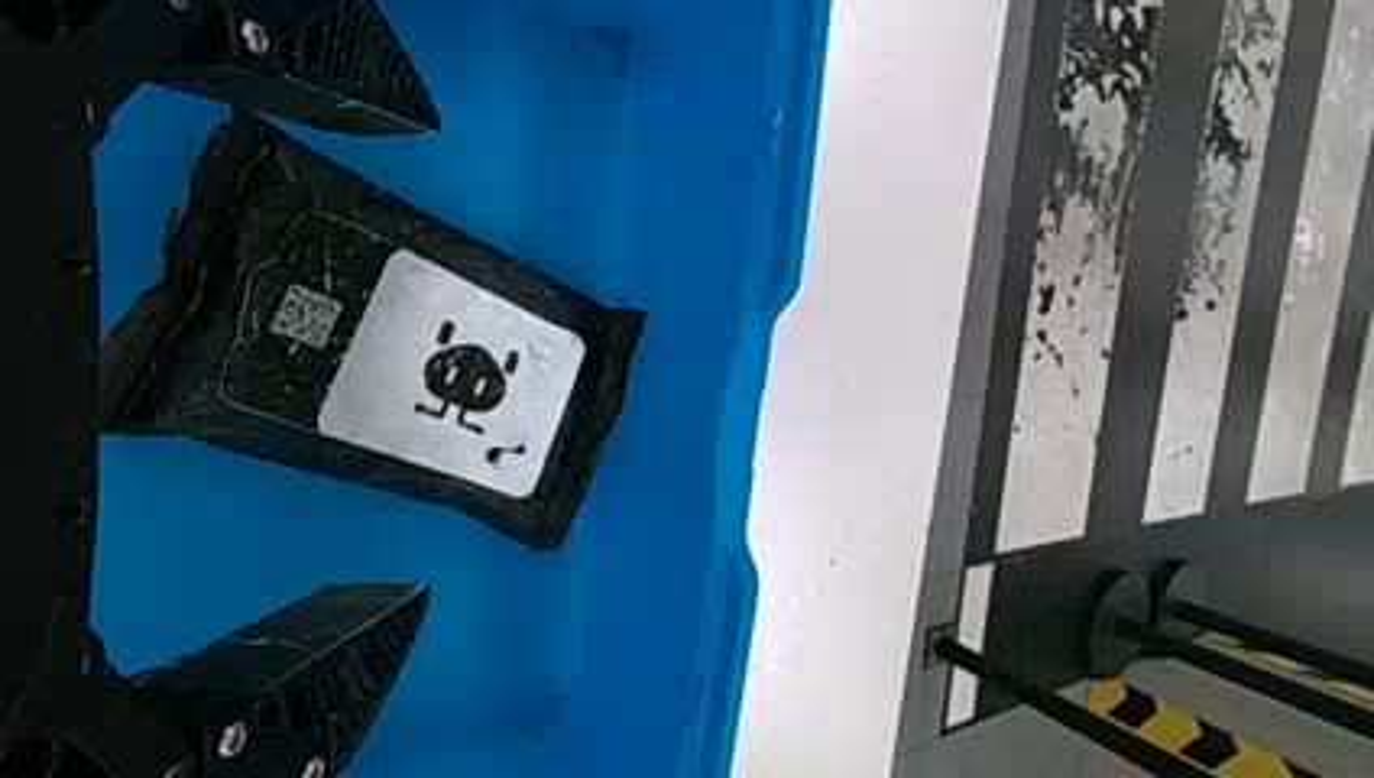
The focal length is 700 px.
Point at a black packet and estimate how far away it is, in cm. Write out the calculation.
Location: (341, 345)
Edges: (167, 265), (589, 480)
Apparent span = √((589 - 167)² + (480 - 265)²) = 474 px
Real span ≈ 12.9 cm
Depth = focal length × real span / apparent span = 700 × 12.9 / 474 = 19.1 cm
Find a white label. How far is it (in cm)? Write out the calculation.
Location: (452, 393)
Edges: (353, 337), (558, 427)
Apparent span = √((558 - 353)² + (427 - 337)²) = 224 px
Real span ≈ 6.5 cm
Depth = focal length × real span / apparent span = 700 × 6.5 / 224 = 20.3 cm
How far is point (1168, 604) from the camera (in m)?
2.215
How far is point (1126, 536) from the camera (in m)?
2.071
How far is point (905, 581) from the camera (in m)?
0.374
